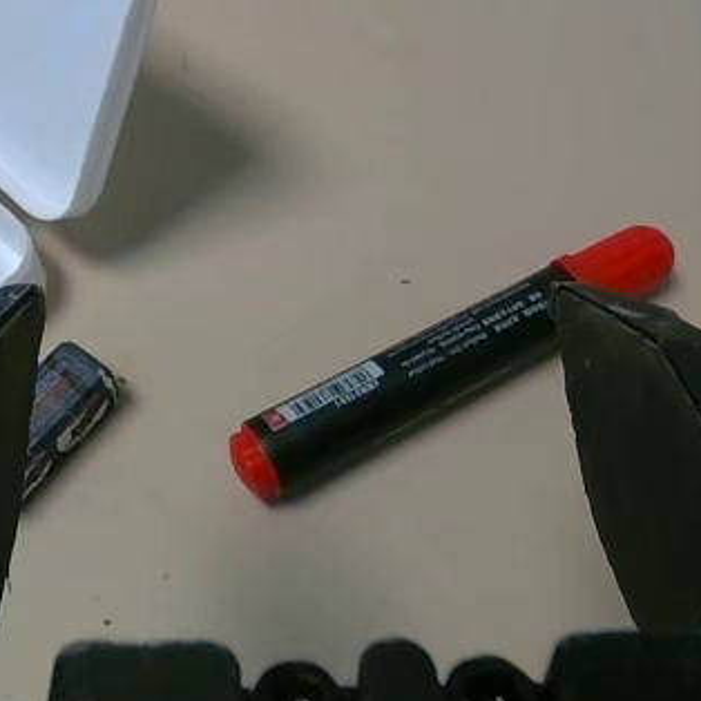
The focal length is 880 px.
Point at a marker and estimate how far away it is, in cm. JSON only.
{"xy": [291, 445], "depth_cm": 19.1}
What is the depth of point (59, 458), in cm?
20.6
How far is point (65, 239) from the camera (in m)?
0.24
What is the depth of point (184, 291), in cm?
23.3
